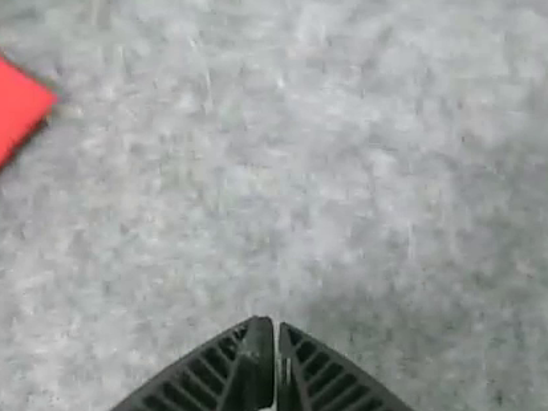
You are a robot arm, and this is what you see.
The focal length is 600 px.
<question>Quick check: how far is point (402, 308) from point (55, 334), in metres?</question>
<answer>0.094</answer>
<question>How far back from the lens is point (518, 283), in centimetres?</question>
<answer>16.6</answer>
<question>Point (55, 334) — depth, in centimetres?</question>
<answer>16.2</answer>
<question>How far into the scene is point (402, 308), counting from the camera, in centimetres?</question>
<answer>16.4</answer>
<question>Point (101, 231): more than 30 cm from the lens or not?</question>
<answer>nope</answer>
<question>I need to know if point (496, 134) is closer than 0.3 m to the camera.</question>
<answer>yep</answer>
